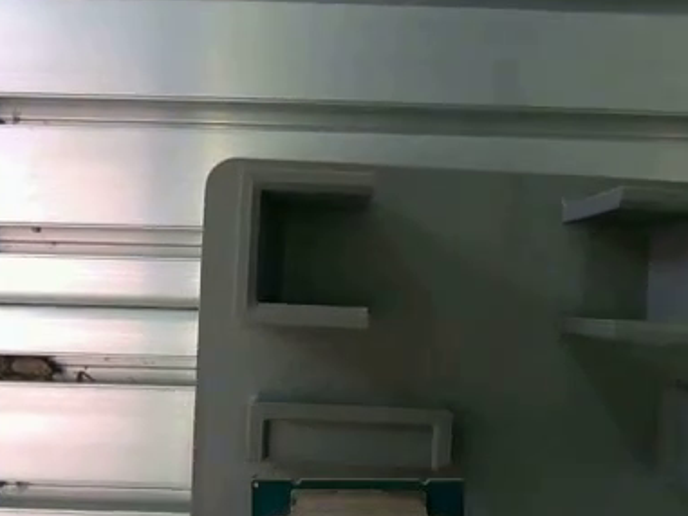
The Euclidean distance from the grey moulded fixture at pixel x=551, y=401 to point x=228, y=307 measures 10 cm.
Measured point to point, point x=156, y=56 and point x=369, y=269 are 9 cm apart.
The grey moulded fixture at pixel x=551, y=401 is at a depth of 22 cm.
